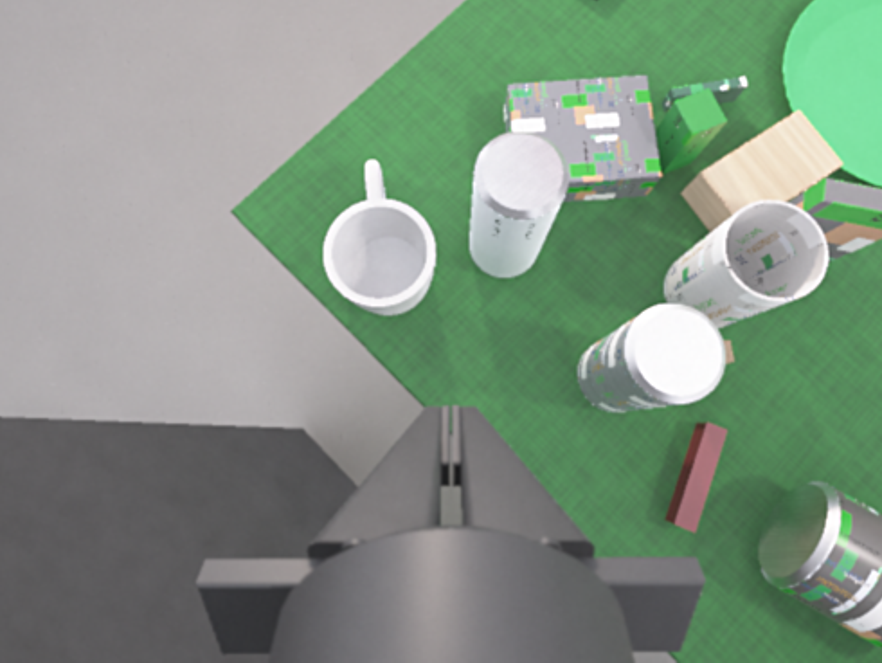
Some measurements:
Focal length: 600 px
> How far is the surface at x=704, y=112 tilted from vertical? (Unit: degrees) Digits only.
90
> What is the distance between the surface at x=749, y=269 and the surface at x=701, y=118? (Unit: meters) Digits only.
0.116
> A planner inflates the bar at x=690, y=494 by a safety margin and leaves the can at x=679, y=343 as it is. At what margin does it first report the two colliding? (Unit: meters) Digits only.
0.042
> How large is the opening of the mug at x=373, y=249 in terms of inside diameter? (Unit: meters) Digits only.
0.065
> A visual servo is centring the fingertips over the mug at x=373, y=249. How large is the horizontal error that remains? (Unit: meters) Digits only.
0.125
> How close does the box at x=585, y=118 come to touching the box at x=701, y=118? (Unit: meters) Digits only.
0.005
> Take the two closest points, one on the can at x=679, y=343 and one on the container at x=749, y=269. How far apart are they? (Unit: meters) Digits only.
0.040
